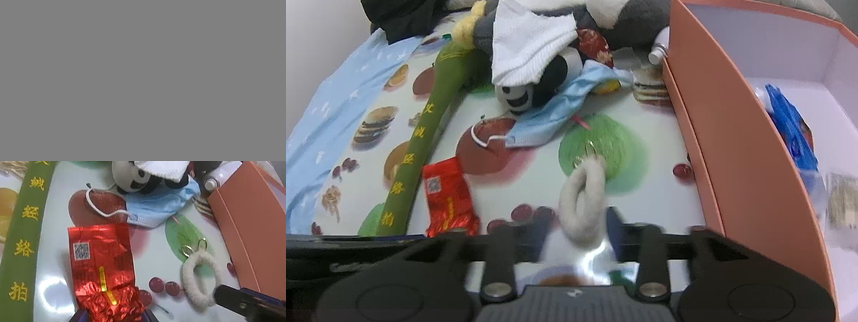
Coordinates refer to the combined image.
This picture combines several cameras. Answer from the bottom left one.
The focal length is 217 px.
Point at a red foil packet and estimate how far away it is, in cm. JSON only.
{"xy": [105, 279], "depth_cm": 17.4}
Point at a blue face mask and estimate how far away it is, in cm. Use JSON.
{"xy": [159, 204], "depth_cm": 26.9}
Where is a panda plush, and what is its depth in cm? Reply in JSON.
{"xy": [136, 172], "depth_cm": 23.8}
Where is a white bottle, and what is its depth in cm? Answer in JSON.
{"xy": [220, 175], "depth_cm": 35.5}
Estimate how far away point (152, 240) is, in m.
0.26
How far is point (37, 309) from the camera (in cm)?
17.0
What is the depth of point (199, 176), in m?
0.38
